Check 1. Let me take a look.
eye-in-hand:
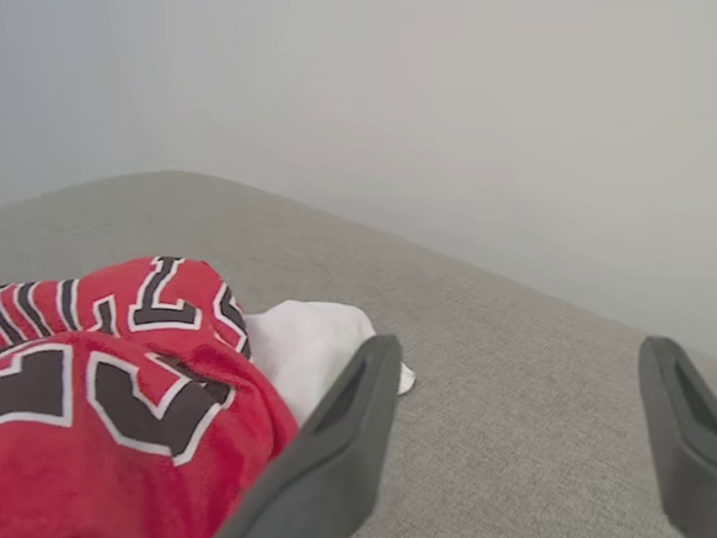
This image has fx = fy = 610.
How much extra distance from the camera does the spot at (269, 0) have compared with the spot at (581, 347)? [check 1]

The gap is 0.343 m.

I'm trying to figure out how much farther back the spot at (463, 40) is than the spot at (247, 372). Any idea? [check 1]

My estimate is 0.329 m.

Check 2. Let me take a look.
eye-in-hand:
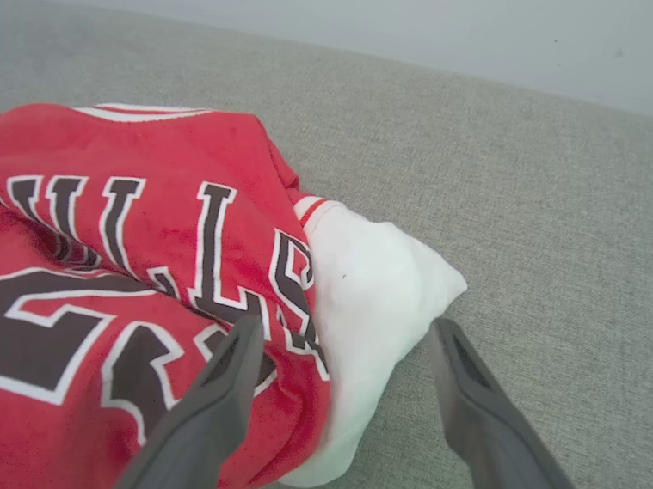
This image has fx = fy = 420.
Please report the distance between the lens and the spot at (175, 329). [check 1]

Somewhere near 0.244 m.

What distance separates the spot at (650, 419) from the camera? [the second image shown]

The camera is 0.165 m from the spot at (650, 419).

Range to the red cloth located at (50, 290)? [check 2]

0.130 m or so.

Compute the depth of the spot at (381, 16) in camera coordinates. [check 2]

0.488 m, roughly.

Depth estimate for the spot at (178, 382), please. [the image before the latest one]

The camera is 0.219 m from the spot at (178, 382).

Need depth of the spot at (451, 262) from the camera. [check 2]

Roughly 0.208 m.

